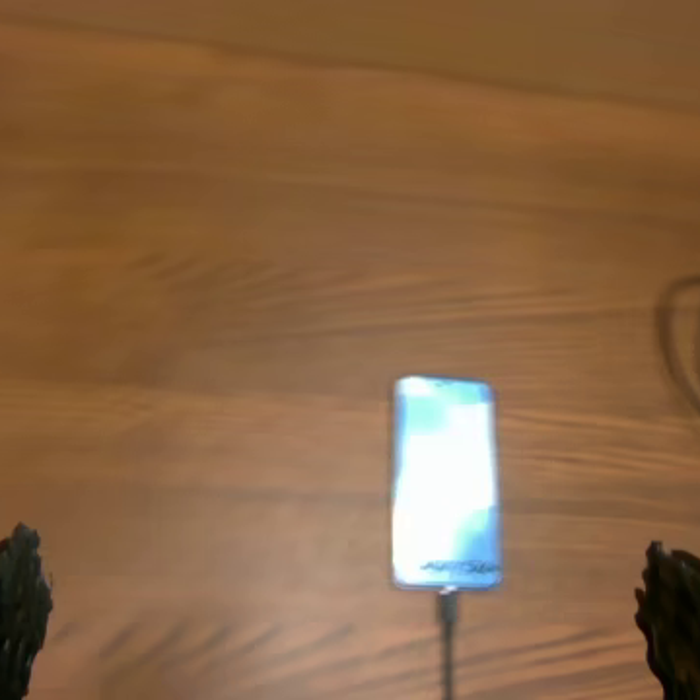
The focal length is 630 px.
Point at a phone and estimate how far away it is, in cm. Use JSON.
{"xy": [446, 477], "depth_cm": 47.5}
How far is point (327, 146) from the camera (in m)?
0.599
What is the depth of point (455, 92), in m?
0.657
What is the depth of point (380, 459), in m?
0.478
